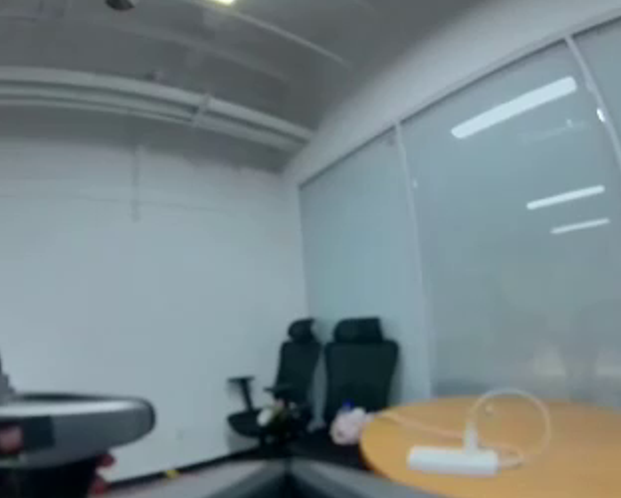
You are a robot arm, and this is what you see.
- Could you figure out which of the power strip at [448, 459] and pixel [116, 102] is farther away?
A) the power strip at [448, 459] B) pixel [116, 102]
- B
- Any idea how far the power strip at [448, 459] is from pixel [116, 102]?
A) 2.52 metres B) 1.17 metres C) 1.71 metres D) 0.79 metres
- A
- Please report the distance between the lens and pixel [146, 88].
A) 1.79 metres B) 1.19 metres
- A
